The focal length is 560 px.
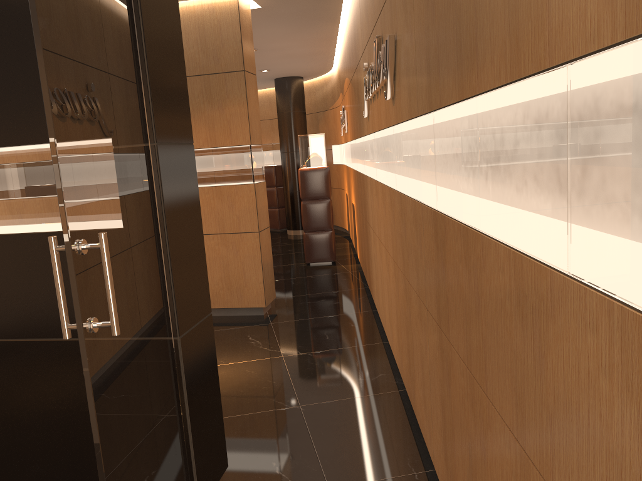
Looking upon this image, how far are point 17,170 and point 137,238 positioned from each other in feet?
2.77

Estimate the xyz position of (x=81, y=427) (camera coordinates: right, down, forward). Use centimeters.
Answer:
(-117, 91, 272)

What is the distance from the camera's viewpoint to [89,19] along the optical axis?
1840 millimetres

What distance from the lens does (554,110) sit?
1100mm

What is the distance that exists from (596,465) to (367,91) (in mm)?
3829

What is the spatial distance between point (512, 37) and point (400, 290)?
8.16 ft

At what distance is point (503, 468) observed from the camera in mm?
1606

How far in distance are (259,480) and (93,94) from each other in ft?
7.12

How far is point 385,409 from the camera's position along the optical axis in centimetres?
370

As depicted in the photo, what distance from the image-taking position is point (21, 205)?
2576 mm

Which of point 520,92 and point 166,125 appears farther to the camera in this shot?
point 166,125

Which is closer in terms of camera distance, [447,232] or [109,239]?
[109,239]

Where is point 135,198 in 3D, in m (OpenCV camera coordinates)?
(-0.72, -0.17, 2.17)

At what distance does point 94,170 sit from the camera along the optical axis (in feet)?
5.90

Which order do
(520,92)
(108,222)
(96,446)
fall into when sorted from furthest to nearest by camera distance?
(108,222) → (96,446) → (520,92)

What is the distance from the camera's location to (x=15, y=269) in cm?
263

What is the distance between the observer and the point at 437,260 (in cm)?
235

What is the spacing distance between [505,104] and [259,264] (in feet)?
15.6

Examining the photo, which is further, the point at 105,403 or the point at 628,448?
the point at 105,403

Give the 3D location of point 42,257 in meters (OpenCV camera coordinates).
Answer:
(-1.30, 0.08, 2.60)

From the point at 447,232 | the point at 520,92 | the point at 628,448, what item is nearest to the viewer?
the point at 628,448

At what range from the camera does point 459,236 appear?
1941 mm

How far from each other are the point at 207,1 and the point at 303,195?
11.3ft
